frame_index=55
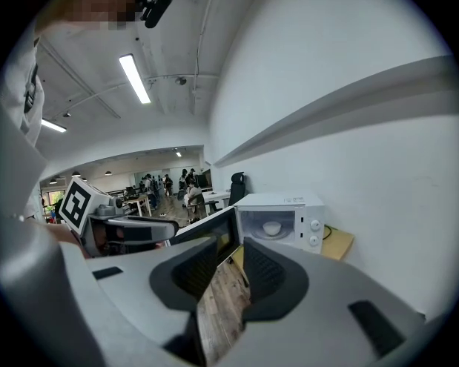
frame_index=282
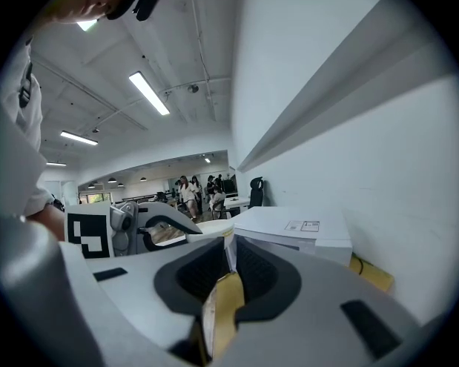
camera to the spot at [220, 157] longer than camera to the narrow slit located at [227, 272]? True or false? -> True
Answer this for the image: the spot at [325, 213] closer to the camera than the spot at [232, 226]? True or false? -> False
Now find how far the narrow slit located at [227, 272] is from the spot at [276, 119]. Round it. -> 0.9 m
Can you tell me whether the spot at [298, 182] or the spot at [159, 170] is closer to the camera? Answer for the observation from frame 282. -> The spot at [298, 182]
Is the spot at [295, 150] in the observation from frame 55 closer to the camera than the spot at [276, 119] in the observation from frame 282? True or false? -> False
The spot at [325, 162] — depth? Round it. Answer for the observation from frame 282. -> 0.5 m
